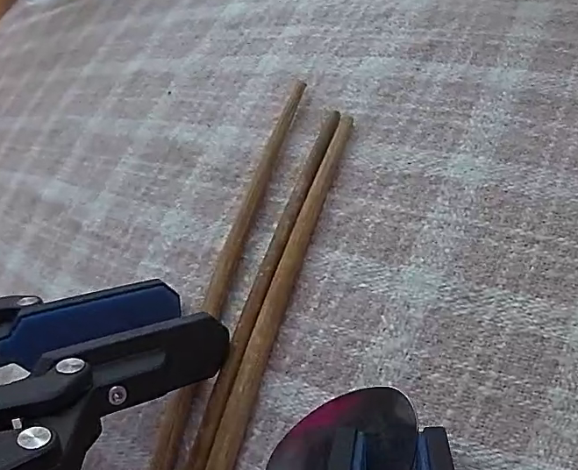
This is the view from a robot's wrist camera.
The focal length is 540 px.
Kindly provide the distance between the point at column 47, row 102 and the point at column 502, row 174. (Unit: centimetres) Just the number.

27.8

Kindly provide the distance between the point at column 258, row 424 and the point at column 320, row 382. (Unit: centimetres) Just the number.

2.1

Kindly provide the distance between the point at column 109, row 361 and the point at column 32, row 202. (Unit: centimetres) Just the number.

16.7

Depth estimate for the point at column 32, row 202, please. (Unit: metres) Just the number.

0.258

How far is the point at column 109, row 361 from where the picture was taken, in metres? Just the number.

0.124

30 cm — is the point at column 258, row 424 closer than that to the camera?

yes

